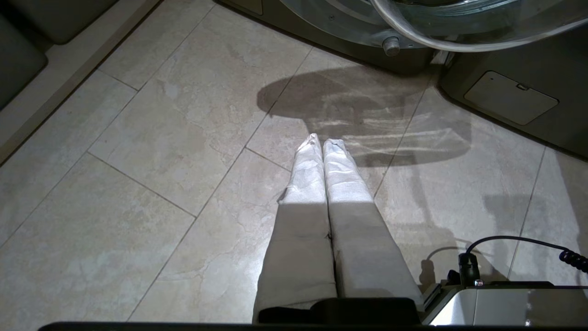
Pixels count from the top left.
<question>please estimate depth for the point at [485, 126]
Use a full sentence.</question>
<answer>Relative to the camera, the point at [485, 126] sits at a depth of 76.7 cm.</answer>
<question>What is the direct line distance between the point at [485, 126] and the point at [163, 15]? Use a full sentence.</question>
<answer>The estimated distance from the point at [163, 15] to the point at [485, 126] is 95.1 cm.</answer>
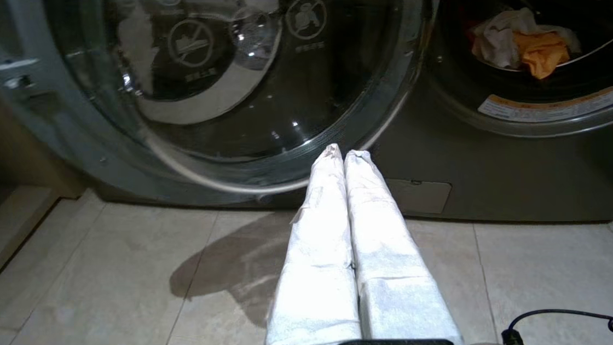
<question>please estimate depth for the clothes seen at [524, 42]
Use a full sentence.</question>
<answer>Relative to the camera, the clothes seen at [524, 42] sits at a depth of 74.6 cm.</answer>
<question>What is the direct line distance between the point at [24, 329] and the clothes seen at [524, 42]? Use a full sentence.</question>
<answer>The estimated distance from the clothes seen at [524, 42] to the point at [24, 329] is 122.3 cm.</answer>
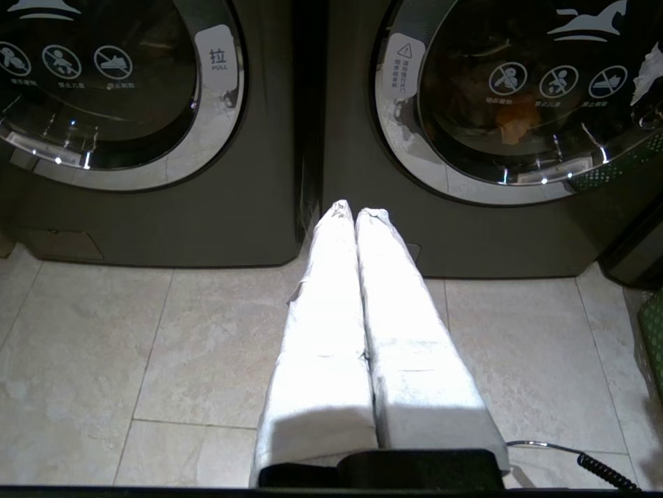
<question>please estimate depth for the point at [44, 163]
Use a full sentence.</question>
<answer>Relative to the camera, the point at [44, 163] sits at a depth of 77.2 cm.</answer>
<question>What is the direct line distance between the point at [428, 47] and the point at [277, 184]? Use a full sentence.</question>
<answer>The estimated distance from the point at [277, 184] to the point at [428, 47] is 37.8 cm.</answer>
